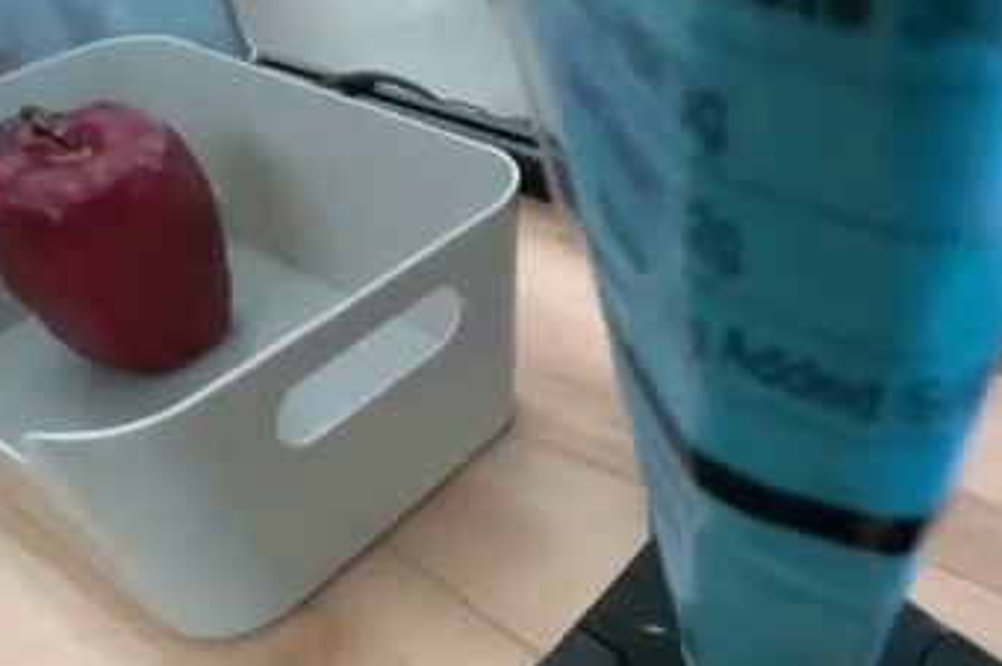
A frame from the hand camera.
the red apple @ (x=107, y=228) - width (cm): 6.6
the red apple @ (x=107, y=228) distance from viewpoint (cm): 27.2
